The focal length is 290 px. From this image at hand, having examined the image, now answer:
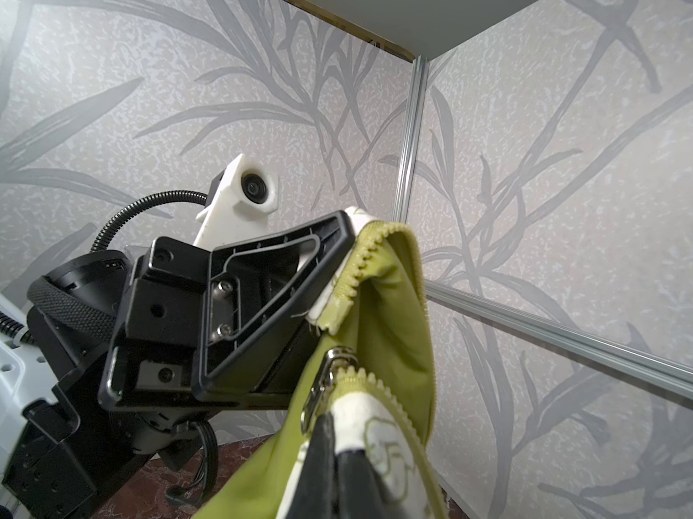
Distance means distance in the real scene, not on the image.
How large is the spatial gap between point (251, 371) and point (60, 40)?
0.693m

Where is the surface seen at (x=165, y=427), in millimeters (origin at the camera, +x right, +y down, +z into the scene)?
(-98, 85, 152)

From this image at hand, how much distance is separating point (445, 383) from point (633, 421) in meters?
0.329

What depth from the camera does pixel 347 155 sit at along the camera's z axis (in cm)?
76.5

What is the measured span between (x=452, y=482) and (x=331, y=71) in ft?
3.093

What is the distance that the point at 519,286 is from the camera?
1.886 ft

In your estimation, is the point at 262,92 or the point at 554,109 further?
the point at 262,92

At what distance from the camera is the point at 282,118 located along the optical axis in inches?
26.38

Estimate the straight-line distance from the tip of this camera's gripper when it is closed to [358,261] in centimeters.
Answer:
5.3

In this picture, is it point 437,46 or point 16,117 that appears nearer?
point 16,117

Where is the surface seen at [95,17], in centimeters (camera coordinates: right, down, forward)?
(-43.9, -39.6, 49.0)

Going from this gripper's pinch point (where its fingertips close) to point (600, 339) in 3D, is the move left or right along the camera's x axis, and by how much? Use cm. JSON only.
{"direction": "right", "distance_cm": 37.3}

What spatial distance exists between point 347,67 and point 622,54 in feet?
1.686

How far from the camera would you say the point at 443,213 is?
29.17 inches

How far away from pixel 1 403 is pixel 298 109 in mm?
669

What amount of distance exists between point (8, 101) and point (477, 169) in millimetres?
875

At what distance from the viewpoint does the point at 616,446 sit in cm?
44.5

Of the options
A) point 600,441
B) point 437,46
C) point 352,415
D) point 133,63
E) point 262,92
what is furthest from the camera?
point 437,46

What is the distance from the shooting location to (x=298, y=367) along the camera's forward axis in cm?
13.0

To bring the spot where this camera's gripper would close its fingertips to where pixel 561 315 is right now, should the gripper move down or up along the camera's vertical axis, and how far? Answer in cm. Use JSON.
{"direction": "down", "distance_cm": 3.8}

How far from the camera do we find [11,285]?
488 mm

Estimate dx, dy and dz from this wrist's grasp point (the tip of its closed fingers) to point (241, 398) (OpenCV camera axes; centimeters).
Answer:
(-4.0, 0.5, 3.0)

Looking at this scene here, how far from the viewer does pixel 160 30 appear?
53.6cm

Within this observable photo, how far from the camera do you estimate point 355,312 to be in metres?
0.113

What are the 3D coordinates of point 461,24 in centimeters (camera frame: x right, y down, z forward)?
(25.4, -48.8, 66.7)

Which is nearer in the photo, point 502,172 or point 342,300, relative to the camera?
point 342,300

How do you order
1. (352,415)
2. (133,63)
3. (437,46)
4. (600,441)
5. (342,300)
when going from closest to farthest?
1. (352,415)
2. (342,300)
3. (600,441)
4. (133,63)
5. (437,46)
